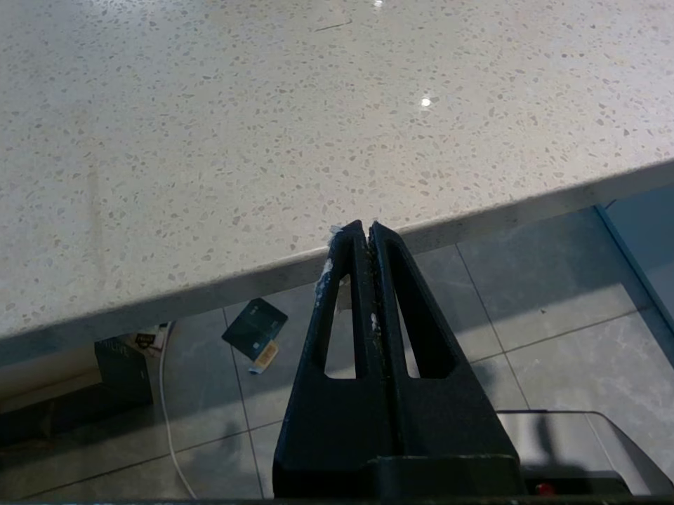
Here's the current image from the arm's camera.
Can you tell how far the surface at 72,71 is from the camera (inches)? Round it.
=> Maybe 11 in.
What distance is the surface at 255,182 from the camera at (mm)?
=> Its depth is about 240 mm.
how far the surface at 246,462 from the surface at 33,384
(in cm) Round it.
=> My estimate is 40 cm.
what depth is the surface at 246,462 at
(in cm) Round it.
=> Roughly 88 cm.
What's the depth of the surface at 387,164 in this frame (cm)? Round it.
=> 25 cm, roughly.
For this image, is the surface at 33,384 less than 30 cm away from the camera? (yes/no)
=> No.
